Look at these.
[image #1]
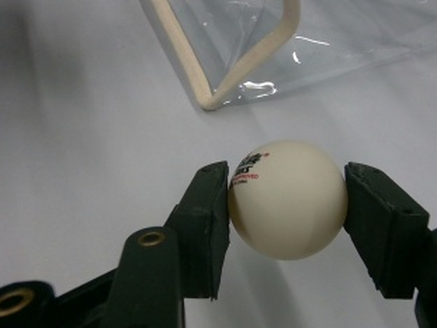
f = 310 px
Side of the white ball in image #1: right.
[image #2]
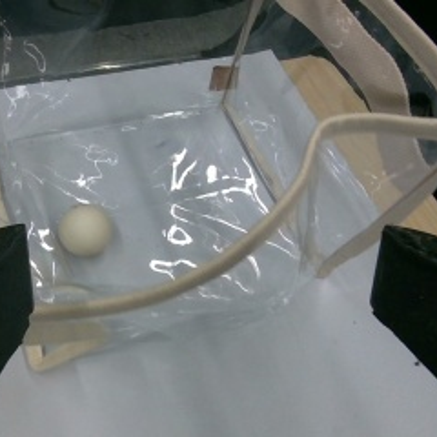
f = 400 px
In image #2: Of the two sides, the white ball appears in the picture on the left.
